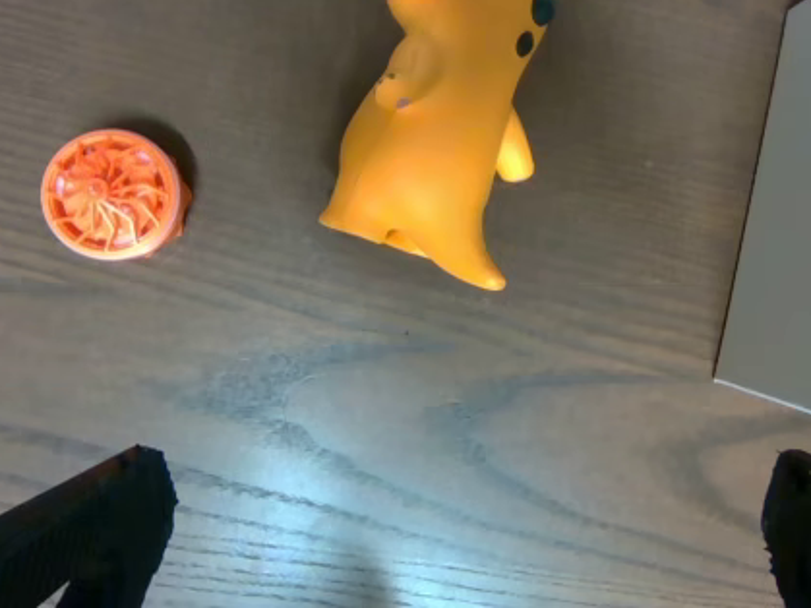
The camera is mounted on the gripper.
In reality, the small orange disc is 5 cm wide.
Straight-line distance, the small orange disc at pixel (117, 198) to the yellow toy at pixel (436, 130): 13 cm.
